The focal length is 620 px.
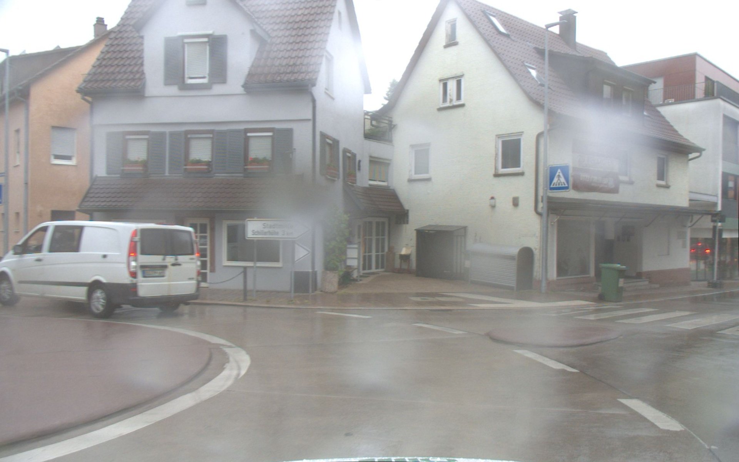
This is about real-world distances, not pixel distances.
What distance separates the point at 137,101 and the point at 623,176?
57.5 feet

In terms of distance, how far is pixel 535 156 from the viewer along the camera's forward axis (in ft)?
67.5

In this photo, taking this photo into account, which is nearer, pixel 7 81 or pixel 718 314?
pixel 718 314

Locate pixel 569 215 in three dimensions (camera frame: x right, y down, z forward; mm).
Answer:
(6511, -386, 20927)

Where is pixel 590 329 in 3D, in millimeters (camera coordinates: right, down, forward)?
(3800, 1727, 10985)

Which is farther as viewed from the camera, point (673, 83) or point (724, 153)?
point (673, 83)

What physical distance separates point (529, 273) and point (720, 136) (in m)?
18.6

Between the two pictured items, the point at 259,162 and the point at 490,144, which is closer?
the point at 259,162

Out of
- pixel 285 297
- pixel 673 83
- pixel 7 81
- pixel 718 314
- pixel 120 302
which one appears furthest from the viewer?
pixel 673 83

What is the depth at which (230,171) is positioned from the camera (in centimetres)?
1588

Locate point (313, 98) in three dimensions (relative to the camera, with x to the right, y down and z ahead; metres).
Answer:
(-1.77, -3.46, 17.55)

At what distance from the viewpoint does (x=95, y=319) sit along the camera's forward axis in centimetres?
1155

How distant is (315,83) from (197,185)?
4.46 metres

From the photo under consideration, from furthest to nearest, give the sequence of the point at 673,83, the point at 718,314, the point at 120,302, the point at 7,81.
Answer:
the point at 673,83
the point at 7,81
the point at 718,314
the point at 120,302

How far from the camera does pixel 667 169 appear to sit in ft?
87.3

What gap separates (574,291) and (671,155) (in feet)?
33.8

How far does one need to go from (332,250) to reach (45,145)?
43.7ft

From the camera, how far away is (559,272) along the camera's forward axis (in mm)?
20200

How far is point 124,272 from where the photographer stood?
11834 mm

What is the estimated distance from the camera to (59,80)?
80.9ft

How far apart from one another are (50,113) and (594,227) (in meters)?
22.0

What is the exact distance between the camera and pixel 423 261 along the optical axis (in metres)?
23.2

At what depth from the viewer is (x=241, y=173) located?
18068mm
